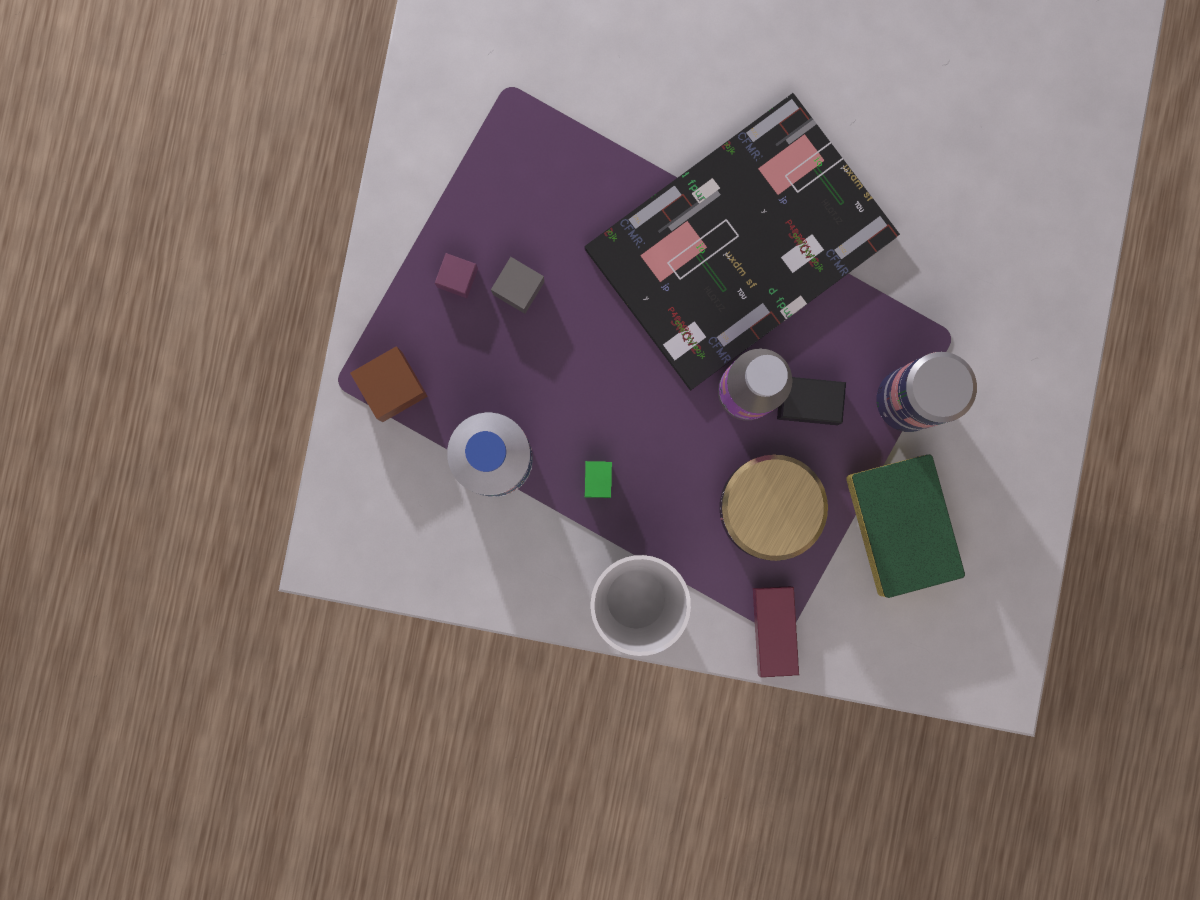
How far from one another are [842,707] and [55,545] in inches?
38.28

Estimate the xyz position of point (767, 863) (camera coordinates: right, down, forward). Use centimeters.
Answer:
(20.2, 49.8, 201.1)

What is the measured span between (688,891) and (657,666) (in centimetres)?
27.2

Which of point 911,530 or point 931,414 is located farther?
point 911,530

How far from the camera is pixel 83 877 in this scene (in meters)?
2.000

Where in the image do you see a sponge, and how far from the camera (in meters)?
(905,526), 1.333 meters

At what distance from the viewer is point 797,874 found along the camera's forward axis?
2.010 m

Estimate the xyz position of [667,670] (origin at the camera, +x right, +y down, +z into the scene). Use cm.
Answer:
(8.2, 26.7, 202.0)

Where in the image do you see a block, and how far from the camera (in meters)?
[814, 402], 1.342 meters

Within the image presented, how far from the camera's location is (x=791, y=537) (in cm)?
133.2

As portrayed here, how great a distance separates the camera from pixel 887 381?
133.5 cm

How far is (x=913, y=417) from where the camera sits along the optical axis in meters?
1.268

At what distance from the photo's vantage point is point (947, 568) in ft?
4.369

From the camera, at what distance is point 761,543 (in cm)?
133.1

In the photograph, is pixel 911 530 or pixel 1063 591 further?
pixel 1063 591

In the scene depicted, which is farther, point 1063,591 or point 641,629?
point 1063,591

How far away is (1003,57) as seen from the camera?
1.390 meters

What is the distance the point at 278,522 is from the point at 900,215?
94.7 centimetres

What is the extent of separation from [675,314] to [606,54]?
22.7 centimetres
